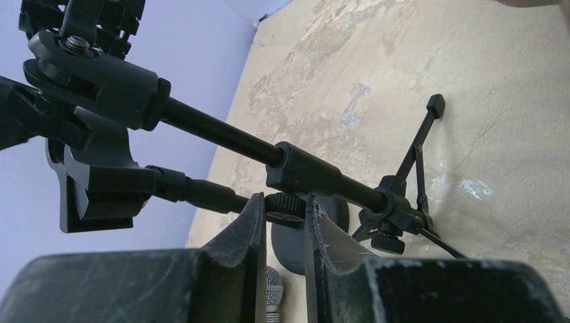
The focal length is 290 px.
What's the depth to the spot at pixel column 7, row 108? 4.3 in
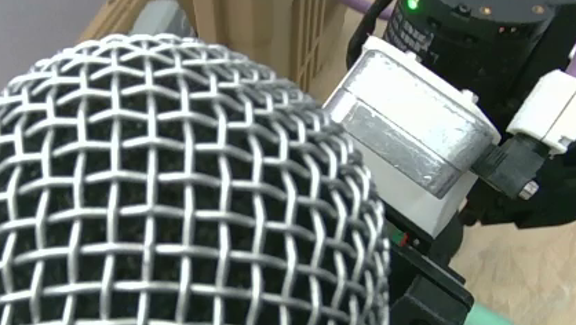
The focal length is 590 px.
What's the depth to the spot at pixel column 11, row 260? 2.2 in
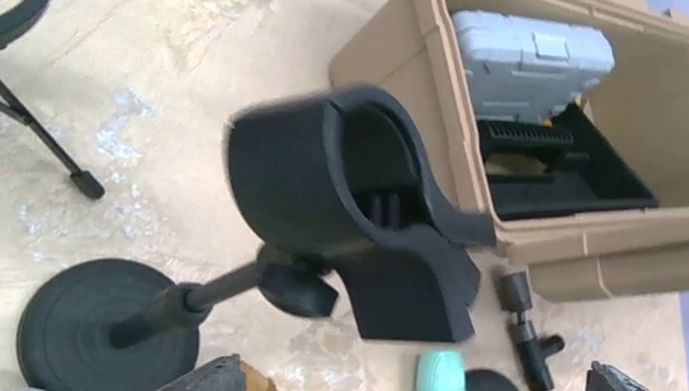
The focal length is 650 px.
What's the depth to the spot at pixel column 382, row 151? 8.3 in
